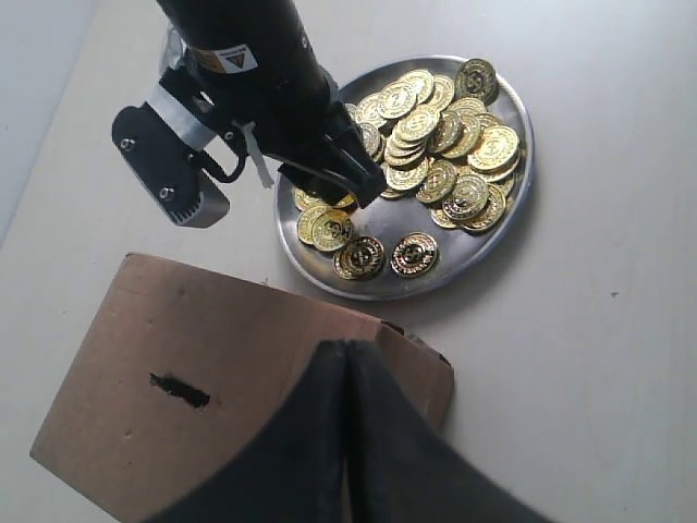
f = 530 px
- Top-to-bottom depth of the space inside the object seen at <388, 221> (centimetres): 1.5
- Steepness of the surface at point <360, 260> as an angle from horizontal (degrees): 7
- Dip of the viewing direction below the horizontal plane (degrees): 56
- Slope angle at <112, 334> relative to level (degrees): 0
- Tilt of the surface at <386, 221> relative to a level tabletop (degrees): 2
